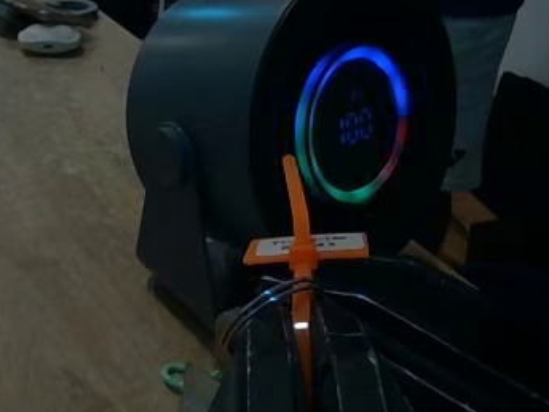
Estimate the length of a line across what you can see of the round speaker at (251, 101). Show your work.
Actual size ≈ 16.4 cm
Endpoints: (127, 96), (454, 110)
Size in the image = √((454 - 127)² + (110 - 96)²) = 327 px
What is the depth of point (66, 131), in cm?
51.3
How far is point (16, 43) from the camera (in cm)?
66.7
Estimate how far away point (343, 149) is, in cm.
29.1
